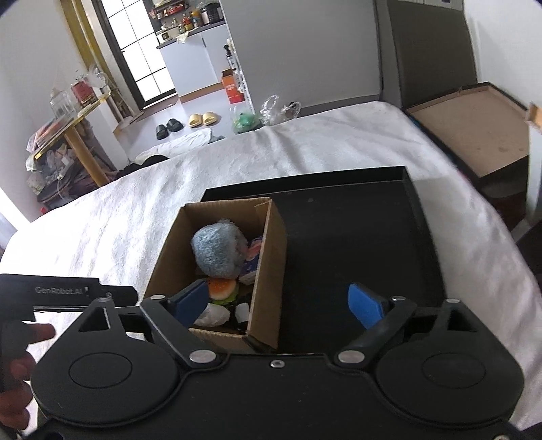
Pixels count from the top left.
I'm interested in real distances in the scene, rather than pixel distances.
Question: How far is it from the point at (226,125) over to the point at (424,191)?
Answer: 163.3 centimeters.

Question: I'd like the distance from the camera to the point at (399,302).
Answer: 8.8 centimeters.

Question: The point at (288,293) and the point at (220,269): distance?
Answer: 10.3 centimeters.

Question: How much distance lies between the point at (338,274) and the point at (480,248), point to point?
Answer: 23.8 centimeters.

